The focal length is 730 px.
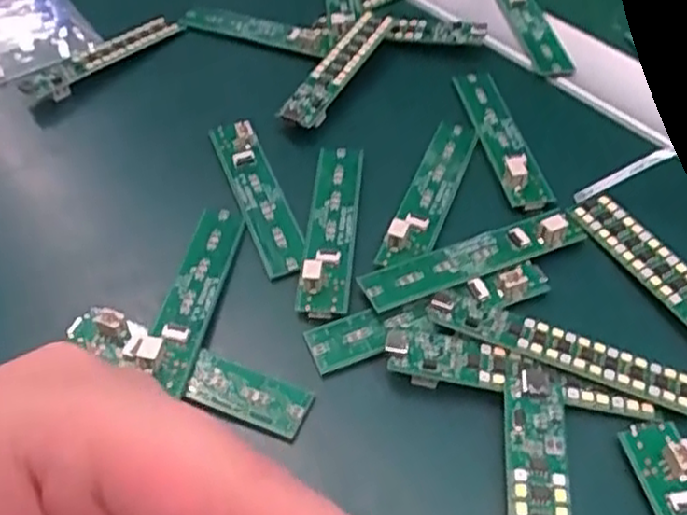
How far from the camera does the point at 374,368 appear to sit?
0.768ft

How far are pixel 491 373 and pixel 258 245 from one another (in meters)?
0.095

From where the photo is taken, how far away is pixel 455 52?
13.09 inches

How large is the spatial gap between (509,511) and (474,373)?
0.140 feet

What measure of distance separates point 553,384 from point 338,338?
0.068 meters

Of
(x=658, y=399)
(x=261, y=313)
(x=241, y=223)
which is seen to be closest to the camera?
(x=658, y=399)

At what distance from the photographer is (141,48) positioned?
0.339 meters

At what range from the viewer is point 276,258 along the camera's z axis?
0.259 metres

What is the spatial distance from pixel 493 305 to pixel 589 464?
0.059 m

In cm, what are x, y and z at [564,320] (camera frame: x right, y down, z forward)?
(7.2, 2.1, 23.8)

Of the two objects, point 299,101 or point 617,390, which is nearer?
point 617,390

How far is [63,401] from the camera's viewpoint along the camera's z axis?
0.110 m

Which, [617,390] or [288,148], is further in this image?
[288,148]

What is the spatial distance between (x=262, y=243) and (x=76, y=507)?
16.3 cm

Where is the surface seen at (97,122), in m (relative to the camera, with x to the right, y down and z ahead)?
(-0.108, -0.059, 0.322)

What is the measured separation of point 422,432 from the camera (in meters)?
0.220

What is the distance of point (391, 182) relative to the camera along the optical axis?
0.919 feet

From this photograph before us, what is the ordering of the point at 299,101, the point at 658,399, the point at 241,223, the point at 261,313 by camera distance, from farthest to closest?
1. the point at 299,101
2. the point at 241,223
3. the point at 261,313
4. the point at 658,399

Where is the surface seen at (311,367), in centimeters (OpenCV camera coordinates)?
(-1.0, 3.5, 23.3)

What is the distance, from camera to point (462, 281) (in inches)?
9.77

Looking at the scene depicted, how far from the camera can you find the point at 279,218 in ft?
0.880

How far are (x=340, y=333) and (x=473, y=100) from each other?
5.10 inches

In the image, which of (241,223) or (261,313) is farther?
(241,223)
